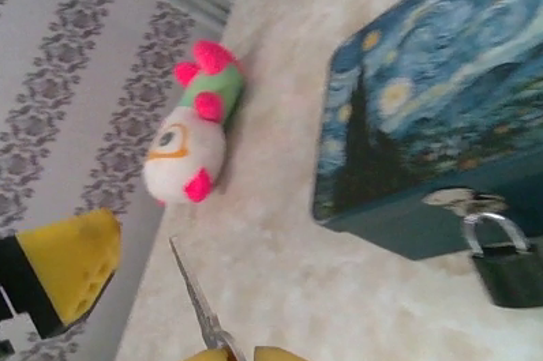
(1) Find the depth of the padlock seen at (x=519, y=281).
Options: 342mm | 239mm
Solution: 239mm
(2) check: width of the padlock seen at (x=519, y=281) < 40mm?
Options: No | Yes
Solution: Yes
(3) wondering how long the padlock seen at (x=519, y=281) is
Options: 101mm | 48mm
Solution: 48mm
